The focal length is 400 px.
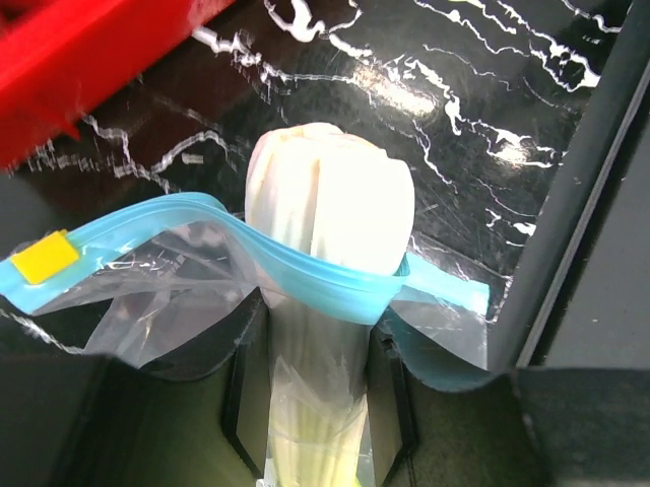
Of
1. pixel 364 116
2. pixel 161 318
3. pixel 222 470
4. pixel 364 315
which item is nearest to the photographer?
pixel 222 470

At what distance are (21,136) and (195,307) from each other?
0.109m

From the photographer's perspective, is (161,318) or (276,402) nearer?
(276,402)

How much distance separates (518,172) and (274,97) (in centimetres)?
15.3

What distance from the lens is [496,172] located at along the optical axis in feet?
0.787

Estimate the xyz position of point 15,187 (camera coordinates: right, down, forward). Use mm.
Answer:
(-162, -31, 204)

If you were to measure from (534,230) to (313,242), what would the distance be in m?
0.188

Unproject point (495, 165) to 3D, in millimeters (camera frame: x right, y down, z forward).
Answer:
(103, -50, 240)

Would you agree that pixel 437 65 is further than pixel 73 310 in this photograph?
Yes

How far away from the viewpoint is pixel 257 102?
0.221 meters

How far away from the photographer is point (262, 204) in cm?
11.6

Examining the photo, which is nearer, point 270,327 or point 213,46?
point 270,327

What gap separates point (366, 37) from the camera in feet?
0.752

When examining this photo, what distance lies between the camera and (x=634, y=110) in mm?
255

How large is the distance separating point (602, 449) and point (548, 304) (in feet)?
0.804

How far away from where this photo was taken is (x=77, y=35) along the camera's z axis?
0.136 meters

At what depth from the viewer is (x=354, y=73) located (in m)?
0.228

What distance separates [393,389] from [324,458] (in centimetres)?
6.8

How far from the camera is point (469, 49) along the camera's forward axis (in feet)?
0.781

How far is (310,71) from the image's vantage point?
225 millimetres

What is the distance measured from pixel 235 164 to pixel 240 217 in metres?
0.030

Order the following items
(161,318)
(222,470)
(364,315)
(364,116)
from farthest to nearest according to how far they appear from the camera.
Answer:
1. (364,116)
2. (161,318)
3. (364,315)
4. (222,470)

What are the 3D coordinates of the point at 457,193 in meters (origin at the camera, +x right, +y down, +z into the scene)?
(0.078, -0.032, 0.237)
